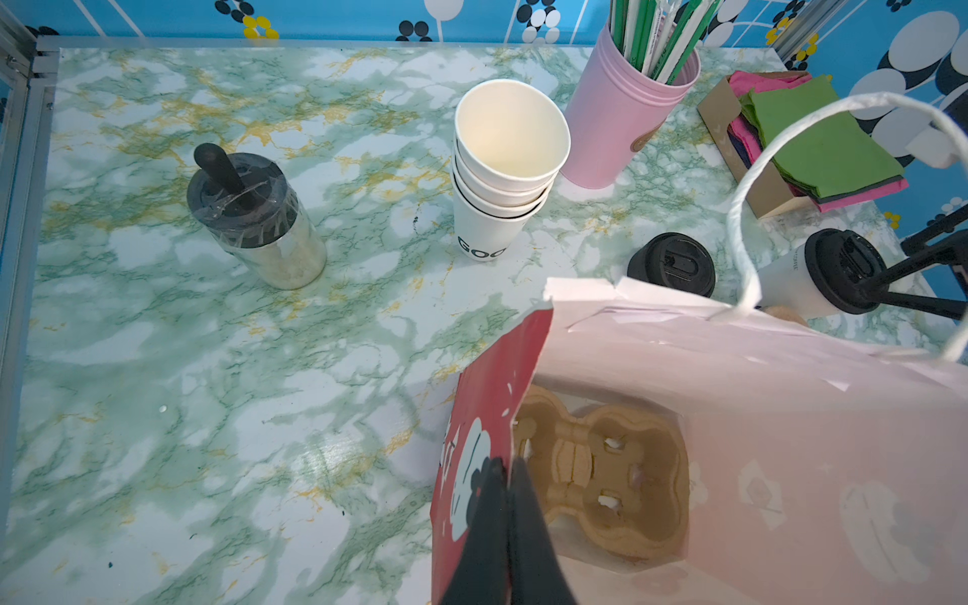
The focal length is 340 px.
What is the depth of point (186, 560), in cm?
25.1
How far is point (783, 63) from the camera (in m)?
0.690
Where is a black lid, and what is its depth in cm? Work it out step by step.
Pixel: (673, 261)
Opposite edges: (638, 251), (714, 270)
Span in the image = sqrt((714 - 638)^2 + (270 - 251)^2) = 78 px
Real span ≈ 8.6 cm
Distance from the camera = focal length * real span / span in the image = 340 * 8.6 / 78 = 37.5 cm
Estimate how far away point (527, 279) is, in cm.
39.2
